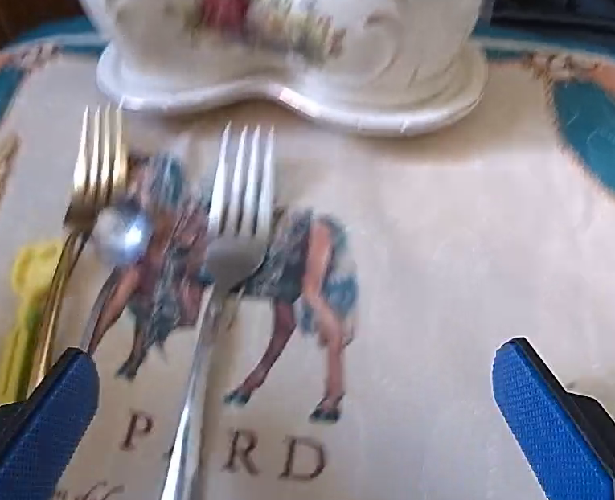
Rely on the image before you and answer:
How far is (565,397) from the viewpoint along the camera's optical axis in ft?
0.277

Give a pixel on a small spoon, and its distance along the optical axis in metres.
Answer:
(120, 237), 0.178 metres

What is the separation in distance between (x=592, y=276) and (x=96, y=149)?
0.709ft

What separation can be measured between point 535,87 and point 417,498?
199mm

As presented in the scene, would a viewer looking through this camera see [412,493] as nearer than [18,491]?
No

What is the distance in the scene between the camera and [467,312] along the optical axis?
0.157 m

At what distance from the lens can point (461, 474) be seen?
12.6 cm

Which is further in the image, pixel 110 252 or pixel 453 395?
pixel 110 252

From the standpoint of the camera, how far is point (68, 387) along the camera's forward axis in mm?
93

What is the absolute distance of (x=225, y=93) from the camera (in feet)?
0.657

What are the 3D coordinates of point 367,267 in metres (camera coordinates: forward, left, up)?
(0.171, -0.021, -0.006)

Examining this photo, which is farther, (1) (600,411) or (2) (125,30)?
(2) (125,30)

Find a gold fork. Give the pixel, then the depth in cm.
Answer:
(95, 170), 20.5 cm

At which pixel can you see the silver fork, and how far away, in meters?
(201,363), 0.153 meters

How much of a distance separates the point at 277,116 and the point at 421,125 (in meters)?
0.068

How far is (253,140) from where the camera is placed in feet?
0.675

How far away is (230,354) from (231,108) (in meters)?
0.121

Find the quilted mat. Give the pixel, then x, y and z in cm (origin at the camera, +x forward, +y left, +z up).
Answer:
(498, 324), at (15.3, -6.2, -2.5)

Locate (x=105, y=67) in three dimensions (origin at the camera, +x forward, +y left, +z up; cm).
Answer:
(22.0, 10.1, 8.9)

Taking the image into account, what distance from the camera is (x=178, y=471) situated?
132 millimetres

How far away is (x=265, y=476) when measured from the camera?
0.131m
